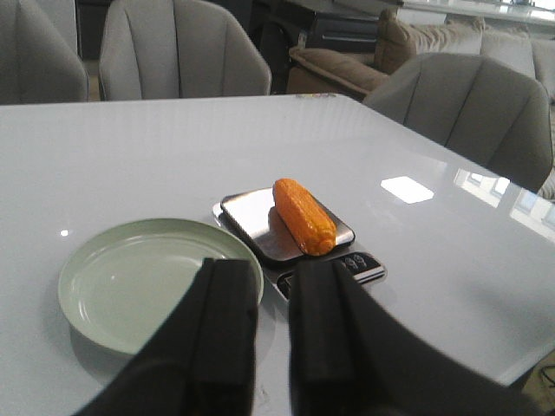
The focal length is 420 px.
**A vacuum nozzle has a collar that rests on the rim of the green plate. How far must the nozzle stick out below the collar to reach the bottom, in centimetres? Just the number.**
2.1

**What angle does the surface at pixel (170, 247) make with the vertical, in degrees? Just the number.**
84

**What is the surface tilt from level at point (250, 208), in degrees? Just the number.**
1

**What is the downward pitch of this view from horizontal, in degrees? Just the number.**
32

